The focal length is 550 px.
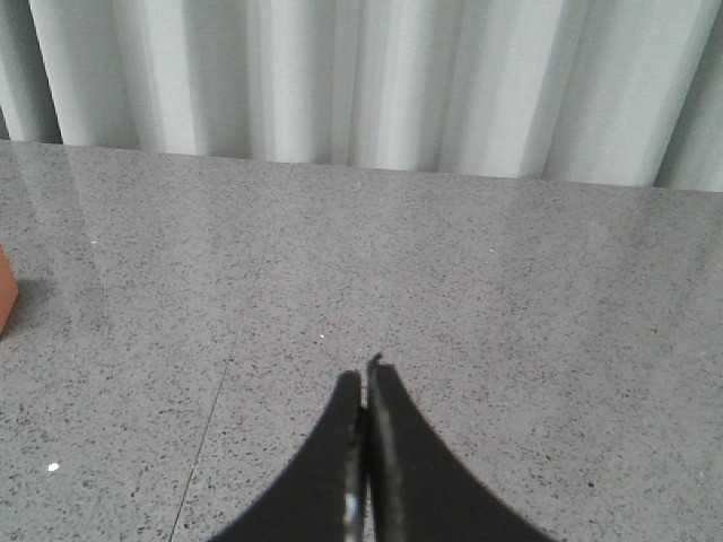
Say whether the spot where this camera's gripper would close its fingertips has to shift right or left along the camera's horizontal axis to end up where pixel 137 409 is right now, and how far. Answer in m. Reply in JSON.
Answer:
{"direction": "left", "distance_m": 0.145}

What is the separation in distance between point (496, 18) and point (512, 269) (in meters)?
0.281

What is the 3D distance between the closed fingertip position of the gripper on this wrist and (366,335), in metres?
0.316

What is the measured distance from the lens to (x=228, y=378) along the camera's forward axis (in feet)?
1.268

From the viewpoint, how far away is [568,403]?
1.274 feet

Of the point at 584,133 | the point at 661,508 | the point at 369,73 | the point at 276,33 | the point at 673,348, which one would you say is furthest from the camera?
the point at 584,133

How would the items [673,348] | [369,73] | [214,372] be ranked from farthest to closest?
[369,73], [673,348], [214,372]

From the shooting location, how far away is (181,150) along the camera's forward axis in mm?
680

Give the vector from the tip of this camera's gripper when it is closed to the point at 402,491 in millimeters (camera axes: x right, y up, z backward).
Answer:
(3, 2, 45)

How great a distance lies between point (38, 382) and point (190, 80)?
1.222 ft

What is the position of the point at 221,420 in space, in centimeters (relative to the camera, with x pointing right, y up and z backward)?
(-8.7, -10.4, -35.8)

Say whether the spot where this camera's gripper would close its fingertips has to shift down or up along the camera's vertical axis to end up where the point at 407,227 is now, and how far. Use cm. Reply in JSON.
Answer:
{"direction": "up", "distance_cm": 6.3}

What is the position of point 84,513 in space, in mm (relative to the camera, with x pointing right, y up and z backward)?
(-148, -138, -303)

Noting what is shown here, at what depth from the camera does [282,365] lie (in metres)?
0.400

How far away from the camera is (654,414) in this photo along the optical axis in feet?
1.264

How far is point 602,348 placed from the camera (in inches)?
17.24

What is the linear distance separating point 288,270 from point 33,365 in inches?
8.06

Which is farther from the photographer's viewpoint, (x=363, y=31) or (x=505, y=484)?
(x=363, y=31)

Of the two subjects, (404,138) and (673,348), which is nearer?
(673,348)

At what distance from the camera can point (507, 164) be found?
68.1cm

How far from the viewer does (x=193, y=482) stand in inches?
12.68

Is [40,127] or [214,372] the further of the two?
[40,127]

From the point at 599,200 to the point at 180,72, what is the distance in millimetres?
496

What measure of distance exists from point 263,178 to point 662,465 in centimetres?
47.0

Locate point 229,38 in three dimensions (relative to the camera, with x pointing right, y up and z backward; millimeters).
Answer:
(-143, 245, -627)

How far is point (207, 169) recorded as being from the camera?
0.648m

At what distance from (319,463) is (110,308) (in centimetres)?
40.6
